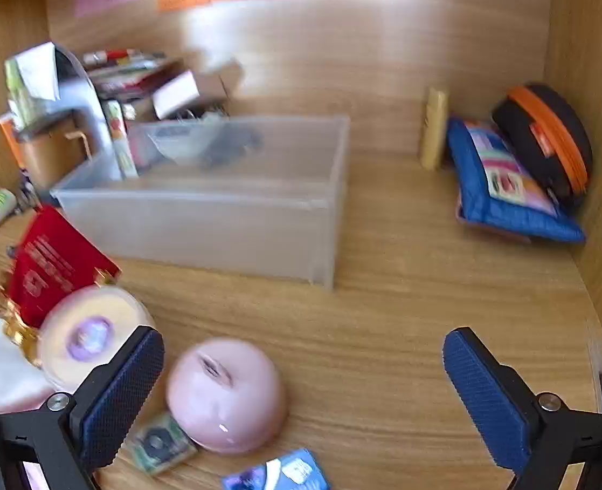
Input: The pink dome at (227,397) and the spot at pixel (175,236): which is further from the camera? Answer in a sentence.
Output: The spot at pixel (175,236) sits farther back.
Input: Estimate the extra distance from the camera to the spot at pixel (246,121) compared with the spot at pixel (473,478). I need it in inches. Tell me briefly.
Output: Just about 8.0 in.
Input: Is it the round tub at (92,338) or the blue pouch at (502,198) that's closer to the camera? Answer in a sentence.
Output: The round tub is nearer the lens.
